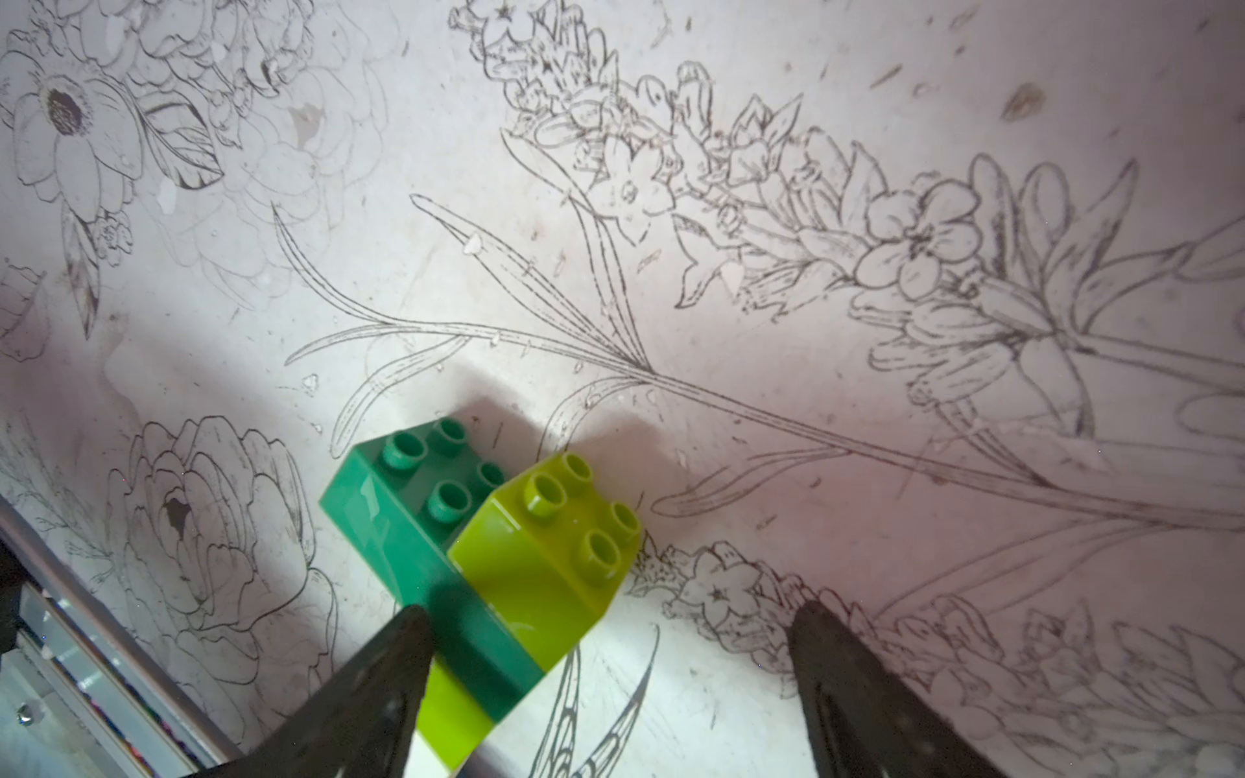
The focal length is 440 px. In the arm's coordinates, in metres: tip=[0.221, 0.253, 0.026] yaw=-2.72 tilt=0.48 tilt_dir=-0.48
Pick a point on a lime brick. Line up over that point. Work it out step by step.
Lime brick: pixel (558, 558)
Where the gripper would land: (639, 580)
Offset right in the image ≈ -0.010 m
Offset up in the image ≈ 0.017 m
Image right, in the arm's axes = (cos(yaw), sin(yaw)) = (cos(-2.72), sin(-2.72)) = (-0.912, -0.409)
Image up, in the arm's axes = (-sin(yaw), cos(yaw)) = (0.409, -0.912)
Move = offset right × image right + offset up × image up = -0.010 × (-0.912, -0.409) + 0.017 × (0.409, -0.912) = (0.016, -0.011) m
New position = tip + move = (0.221, 0.253) + (0.016, -0.011) = (0.237, 0.242) m
Length of the move = √(0.016² + (-0.011)²) = 0.019 m
Lined up already (within 0.02 m)? 0.019 < 0.02, so yes
